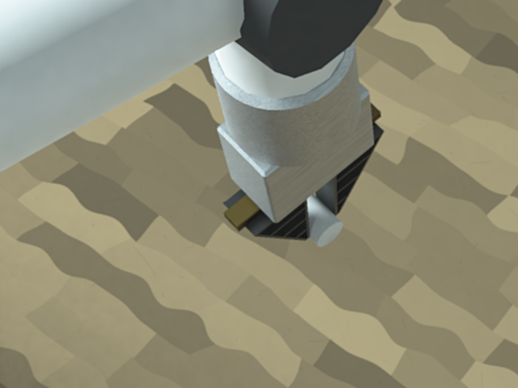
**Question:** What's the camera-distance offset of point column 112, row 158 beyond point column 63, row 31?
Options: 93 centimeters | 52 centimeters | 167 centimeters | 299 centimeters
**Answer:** 167 centimeters

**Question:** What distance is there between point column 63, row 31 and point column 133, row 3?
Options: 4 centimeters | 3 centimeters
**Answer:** 3 centimeters

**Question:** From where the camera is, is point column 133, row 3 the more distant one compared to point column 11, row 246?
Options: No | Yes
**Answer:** No

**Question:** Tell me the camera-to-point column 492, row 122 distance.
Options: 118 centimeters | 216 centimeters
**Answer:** 216 centimeters

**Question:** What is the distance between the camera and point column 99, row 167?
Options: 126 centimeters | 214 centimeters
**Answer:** 214 centimeters

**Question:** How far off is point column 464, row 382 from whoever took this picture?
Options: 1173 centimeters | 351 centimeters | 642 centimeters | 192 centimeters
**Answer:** 192 centimeters

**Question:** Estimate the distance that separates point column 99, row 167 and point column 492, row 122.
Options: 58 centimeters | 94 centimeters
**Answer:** 58 centimeters

